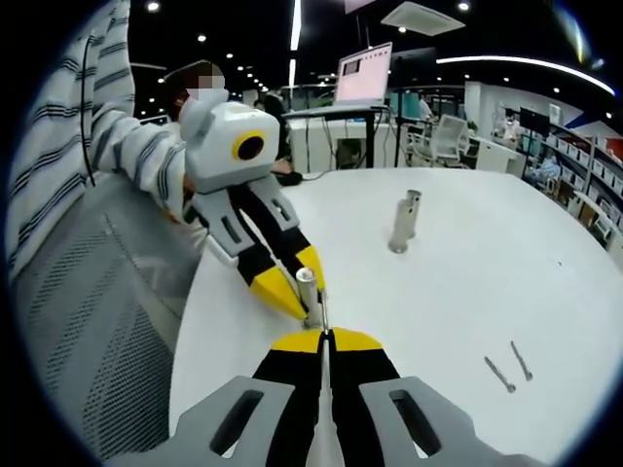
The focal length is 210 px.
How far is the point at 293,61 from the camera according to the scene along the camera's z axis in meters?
4.011

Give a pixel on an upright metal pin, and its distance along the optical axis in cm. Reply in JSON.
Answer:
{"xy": [308, 292], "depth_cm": 13.9}

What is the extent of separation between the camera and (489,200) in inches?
14.75

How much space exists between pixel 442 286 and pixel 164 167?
322 mm

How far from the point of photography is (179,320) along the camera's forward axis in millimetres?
184

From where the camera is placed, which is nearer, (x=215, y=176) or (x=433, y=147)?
(x=215, y=176)

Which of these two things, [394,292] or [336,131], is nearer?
[394,292]

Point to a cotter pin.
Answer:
(324, 312)

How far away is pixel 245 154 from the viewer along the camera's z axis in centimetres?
13.7

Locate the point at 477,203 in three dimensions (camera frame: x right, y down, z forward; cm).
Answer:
(35.0, -7.7, 36.2)

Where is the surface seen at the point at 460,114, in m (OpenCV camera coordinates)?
(4.002, -3.555, 4.105)

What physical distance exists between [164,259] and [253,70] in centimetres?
625.7

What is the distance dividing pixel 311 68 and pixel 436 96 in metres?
3.574

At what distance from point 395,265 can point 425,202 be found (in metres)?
0.201

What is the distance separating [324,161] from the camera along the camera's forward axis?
190.6cm

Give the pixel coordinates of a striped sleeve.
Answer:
(118,145)

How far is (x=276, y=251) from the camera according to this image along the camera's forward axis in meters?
0.170

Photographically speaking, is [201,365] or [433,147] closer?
[201,365]

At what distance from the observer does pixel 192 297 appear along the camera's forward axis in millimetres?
193

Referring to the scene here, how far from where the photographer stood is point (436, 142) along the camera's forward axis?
179.4 centimetres
